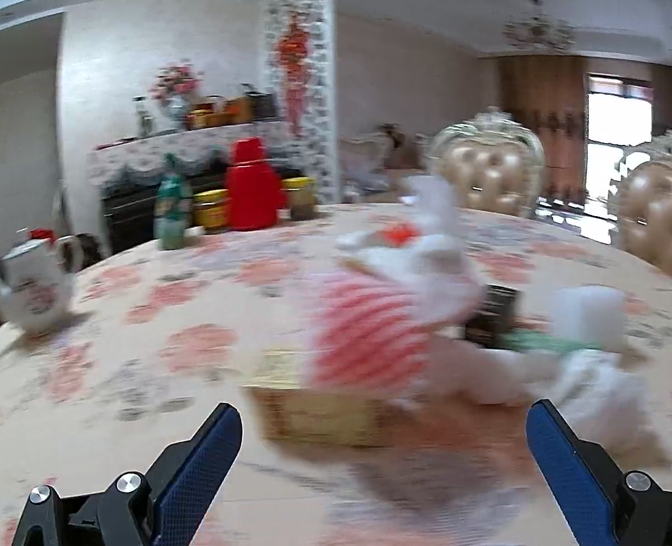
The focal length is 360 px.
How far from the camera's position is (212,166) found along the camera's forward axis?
2.54m

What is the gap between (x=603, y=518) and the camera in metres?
0.05

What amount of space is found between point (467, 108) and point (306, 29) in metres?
3.53

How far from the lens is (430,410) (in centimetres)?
26.0

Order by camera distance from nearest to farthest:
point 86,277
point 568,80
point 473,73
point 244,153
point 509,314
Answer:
1. point 509,314
2. point 86,277
3. point 244,153
4. point 568,80
5. point 473,73

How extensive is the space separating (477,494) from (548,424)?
0.13 m

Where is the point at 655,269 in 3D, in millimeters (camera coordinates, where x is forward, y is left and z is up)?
(494, -600, 24)

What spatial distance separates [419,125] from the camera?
4.30 meters

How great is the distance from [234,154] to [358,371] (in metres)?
0.85

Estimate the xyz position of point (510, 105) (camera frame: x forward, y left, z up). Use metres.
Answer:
(4.906, -2.667, 2.770)

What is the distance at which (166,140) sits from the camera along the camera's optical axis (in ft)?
7.45

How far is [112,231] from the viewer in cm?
207.5

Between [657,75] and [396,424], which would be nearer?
[396,424]

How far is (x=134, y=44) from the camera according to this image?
2126 millimetres

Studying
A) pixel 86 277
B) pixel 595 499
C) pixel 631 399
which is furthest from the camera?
pixel 86 277

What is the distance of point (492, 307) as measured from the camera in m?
0.33

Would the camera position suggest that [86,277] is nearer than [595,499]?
No

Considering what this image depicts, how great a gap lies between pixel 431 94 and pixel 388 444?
5.02 meters

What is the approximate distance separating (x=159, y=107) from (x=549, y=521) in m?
3.10

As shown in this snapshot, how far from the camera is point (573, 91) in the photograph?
158.85 inches

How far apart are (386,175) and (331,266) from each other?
3176 mm

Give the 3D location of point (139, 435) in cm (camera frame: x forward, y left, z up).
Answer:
(25.3, 17.2, -13.0)

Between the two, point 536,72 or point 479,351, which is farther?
point 536,72
